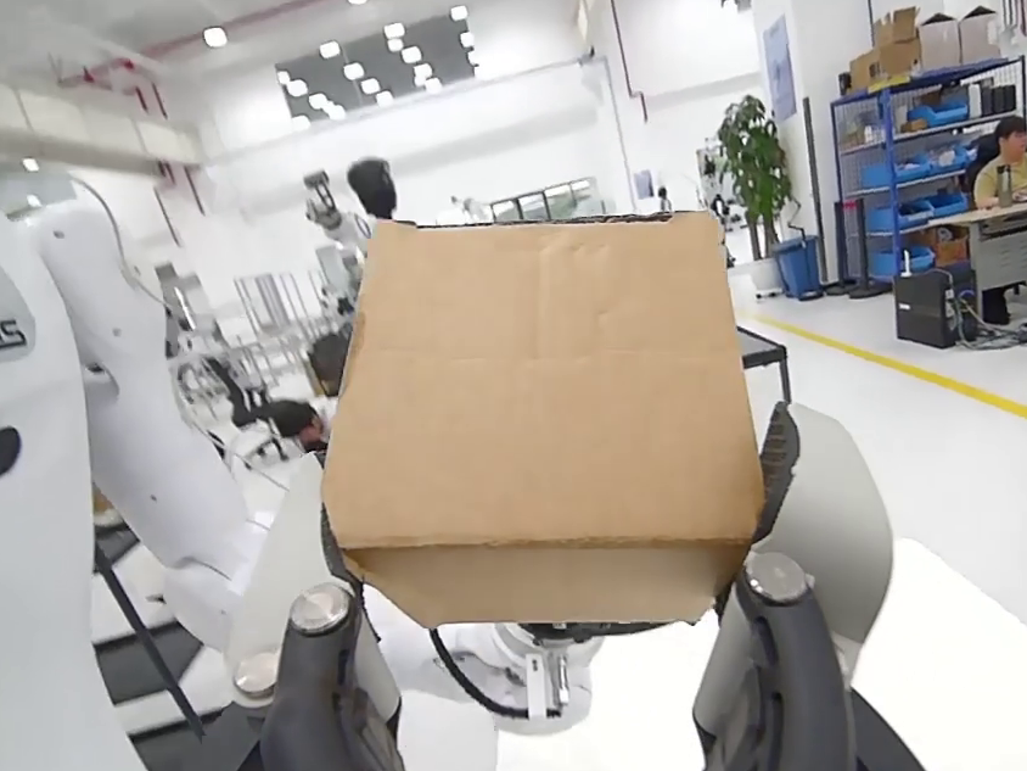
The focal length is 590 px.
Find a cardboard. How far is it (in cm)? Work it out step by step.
Position in the image: (543, 447)
Edges: (334, 428), (750, 414)
Span in the image = sqrt((750 - 334)^2 + (428 - 414)^2) = 416 px
Real span ≈ 7.4 cm
Depth = focal length * real span / span in the image = 590 * 7.4 / 416 = 10.5 cm
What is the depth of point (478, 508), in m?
0.10
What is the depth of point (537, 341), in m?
0.11
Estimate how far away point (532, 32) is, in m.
6.33
